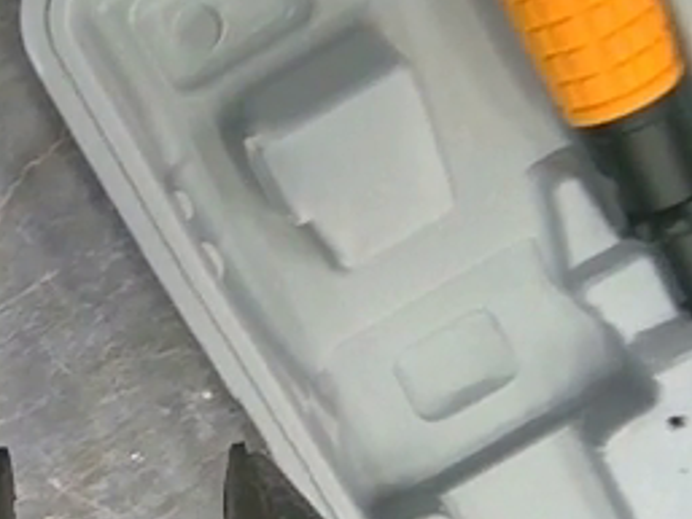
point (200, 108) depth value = 20.3 cm
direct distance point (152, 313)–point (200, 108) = 3.9 cm
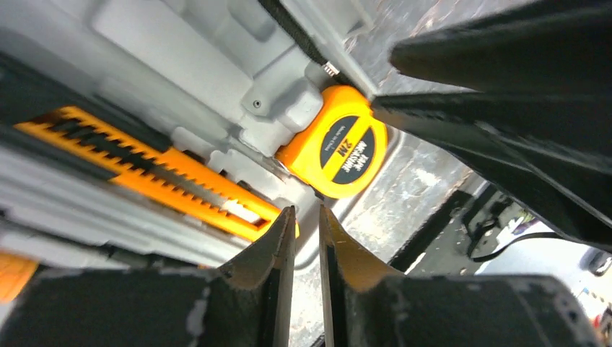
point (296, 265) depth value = 20.4 cm
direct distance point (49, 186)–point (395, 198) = 22.1 cm
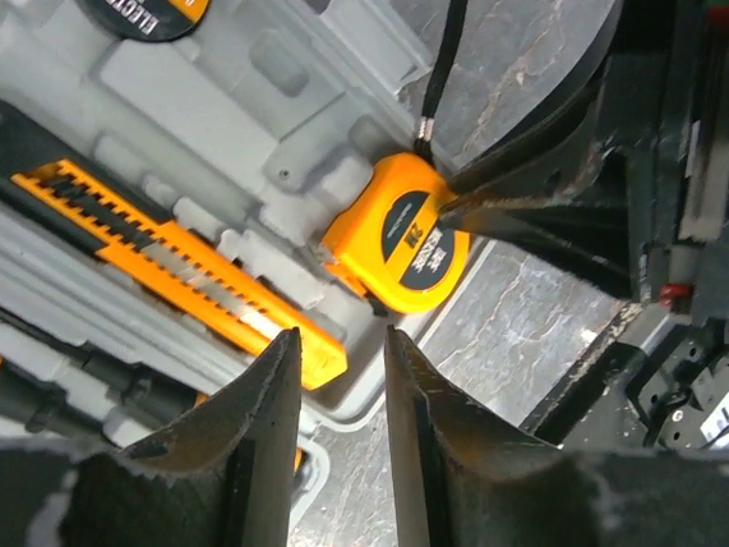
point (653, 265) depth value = 16.7 cm
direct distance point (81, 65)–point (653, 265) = 19.6 cm
